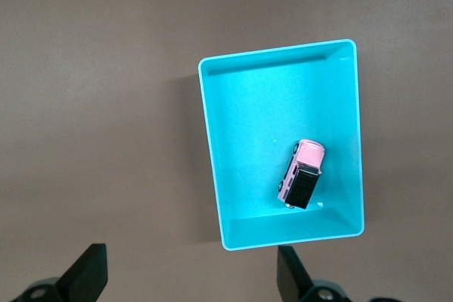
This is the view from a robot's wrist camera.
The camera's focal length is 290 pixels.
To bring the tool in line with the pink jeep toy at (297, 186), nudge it right.
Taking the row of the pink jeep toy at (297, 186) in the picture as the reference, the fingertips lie below it.
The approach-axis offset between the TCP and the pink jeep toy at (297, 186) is 33.9 centimetres.
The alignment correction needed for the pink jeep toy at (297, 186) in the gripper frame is 15.8 centimetres to the right and 5.1 centimetres down.
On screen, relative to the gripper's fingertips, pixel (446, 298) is lower.
